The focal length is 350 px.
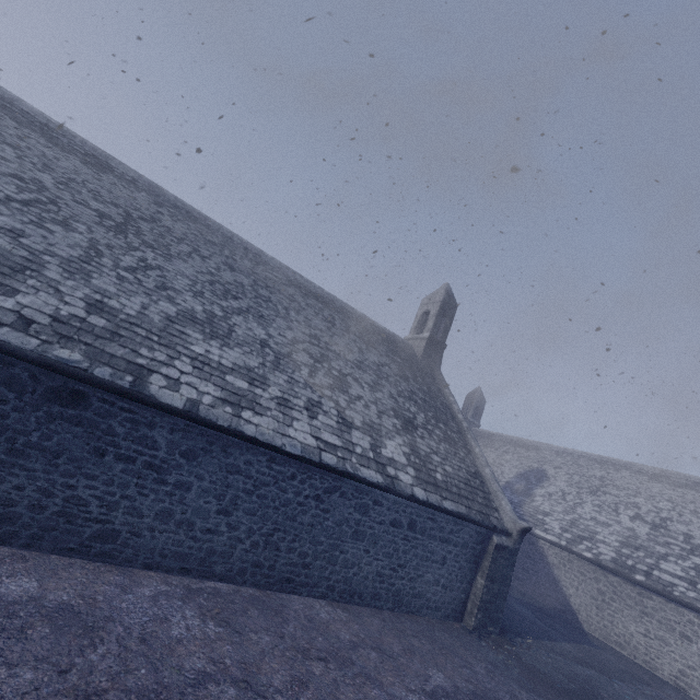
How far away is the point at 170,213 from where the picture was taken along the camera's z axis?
1185 cm

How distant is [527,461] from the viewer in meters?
25.4

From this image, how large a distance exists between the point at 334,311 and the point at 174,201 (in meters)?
7.03

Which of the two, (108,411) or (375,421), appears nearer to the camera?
(108,411)

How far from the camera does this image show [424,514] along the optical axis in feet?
31.9

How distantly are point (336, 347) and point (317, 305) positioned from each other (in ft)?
8.06

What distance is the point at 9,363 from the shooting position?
18.4 feet

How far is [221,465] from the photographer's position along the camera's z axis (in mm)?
7137

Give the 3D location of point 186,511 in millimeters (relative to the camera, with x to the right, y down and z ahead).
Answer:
(-3179, 3137, 6805)

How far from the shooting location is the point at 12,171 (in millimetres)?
8352

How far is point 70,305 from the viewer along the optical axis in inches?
263

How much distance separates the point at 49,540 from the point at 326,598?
570 centimetres

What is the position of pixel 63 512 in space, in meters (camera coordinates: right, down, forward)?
(-4.82, 2.74, 5.89)

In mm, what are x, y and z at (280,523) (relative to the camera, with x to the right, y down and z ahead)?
(-1530, 3819, 7711)

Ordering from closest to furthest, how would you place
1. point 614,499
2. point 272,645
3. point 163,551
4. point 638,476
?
1. point 272,645
2. point 163,551
3. point 614,499
4. point 638,476

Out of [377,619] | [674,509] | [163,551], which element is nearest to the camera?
[163,551]

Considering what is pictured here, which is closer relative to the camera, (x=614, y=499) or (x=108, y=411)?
(x=108, y=411)

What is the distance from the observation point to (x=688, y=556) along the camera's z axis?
15.2m

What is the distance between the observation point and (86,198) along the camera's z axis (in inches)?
372

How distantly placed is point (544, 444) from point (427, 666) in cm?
2398

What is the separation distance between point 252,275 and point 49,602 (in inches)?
381

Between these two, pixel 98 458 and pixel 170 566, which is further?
pixel 170 566

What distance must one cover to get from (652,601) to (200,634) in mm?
18029
